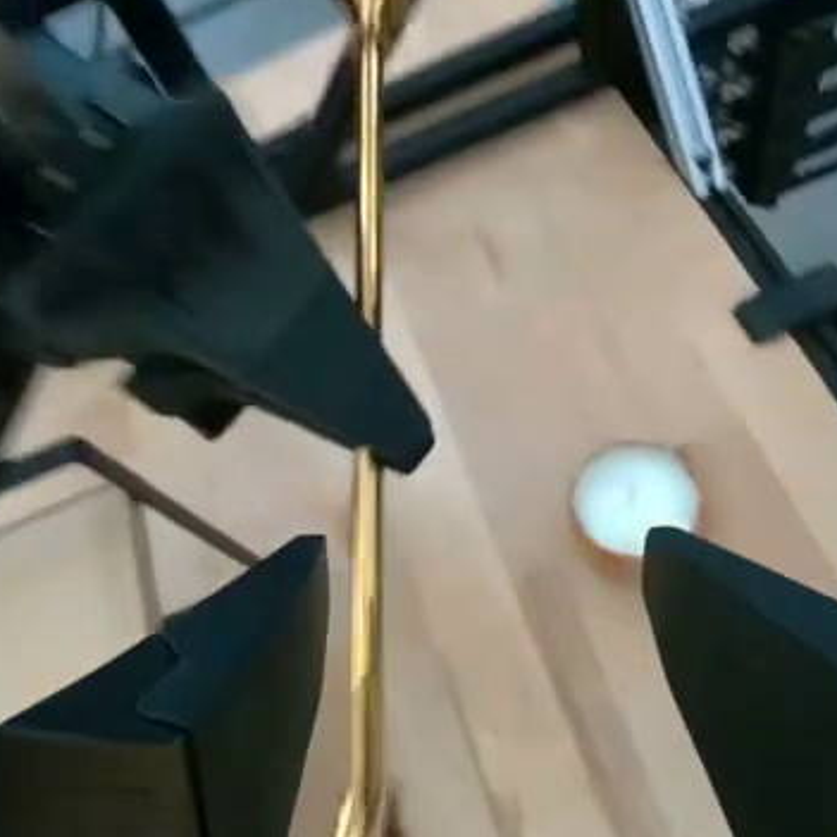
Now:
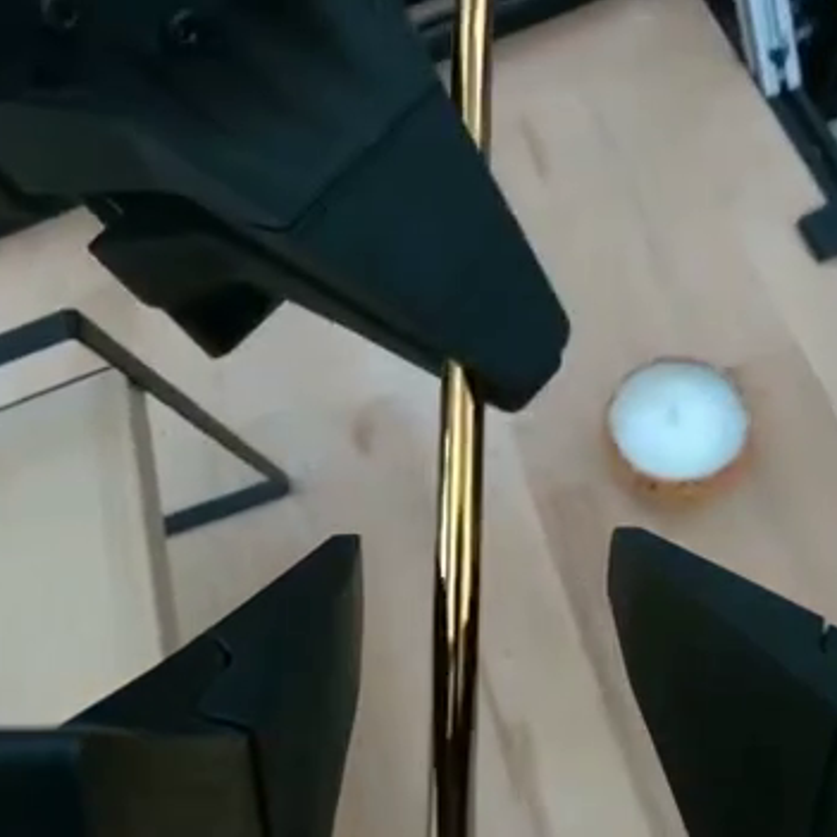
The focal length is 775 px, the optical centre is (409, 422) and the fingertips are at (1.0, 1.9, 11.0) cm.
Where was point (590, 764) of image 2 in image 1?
[575, 825]
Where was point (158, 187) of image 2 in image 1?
[159, 351]
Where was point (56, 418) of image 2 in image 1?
[61, 535]
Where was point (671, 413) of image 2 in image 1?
[629, 492]
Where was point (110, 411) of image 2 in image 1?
[112, 529]
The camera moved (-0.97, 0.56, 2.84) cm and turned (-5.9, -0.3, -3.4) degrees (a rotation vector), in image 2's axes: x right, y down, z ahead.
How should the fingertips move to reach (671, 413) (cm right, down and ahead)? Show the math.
Same point in image 1: (629, 492)
Lens distortion: small
With the camera's turn undone = (629, 492) rotated by (5.9, 0.3, 3.4) degrees = (630, 425)
Shift in x = 630 − 671 = -41 px
Pixels from centre = 630 − 409 = 221 px
Depth = (focal length × move right − pixels from centre × move ahead) / shift = (775 × (-0.97) − 221 × 2.84) / (-41) = (-751.75 − 627.64) / (-41) = -1379.39 / (-41) = 33.6 cm
Right of the camera = (x − centre x) × depth / focal length = (671 − 409) × 33.6 / 775 = 11.4 cm
Down from the camera = (y − centre y) × depth / focal length = (413 − 422) × 33.6 / 775 = -0.4 cm
From the fingertips = (right, down, depth) − fingertips = (11.4, -0.4, 33.6) − (1.0, 1.9, 11.0) = (10.4, -2.3, 22.6) cm
Between the fingers? no
